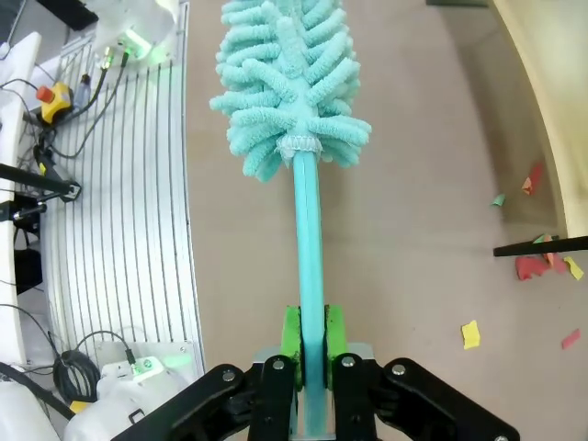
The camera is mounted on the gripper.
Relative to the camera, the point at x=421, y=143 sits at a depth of 0.396 metres.
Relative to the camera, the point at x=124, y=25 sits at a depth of 0.536 metres.
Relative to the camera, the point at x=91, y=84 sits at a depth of 0.657 metres.
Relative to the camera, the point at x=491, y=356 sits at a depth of 0.357 metres.
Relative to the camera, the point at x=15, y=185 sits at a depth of 0.575 metres.
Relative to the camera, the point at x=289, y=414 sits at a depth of 0.083 metres.
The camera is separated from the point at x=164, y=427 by 0.075 metres.
